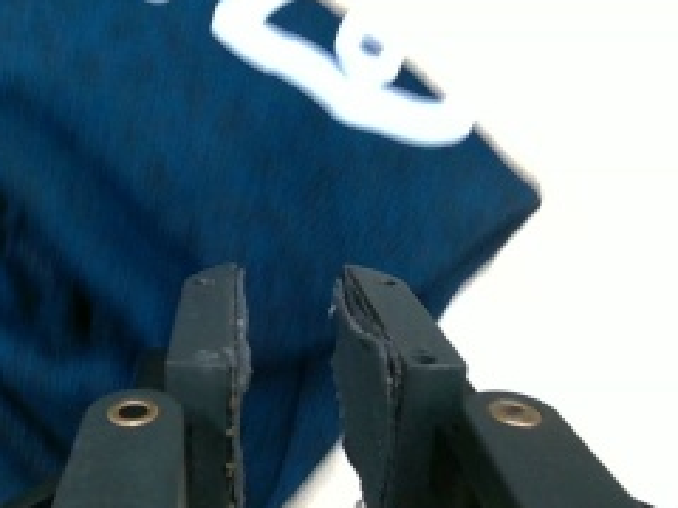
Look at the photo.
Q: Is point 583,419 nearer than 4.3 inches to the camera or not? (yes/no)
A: no
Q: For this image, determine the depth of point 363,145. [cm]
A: I'd estimate 19.1 centimetres.
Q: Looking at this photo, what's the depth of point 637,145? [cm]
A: It's roughly 24.2 centimetres from the lens.
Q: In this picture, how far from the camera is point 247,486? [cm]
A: The depth is 14.9 centimetres.
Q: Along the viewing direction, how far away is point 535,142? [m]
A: Looks like 0.234 metres.
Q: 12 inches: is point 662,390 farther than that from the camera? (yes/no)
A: no
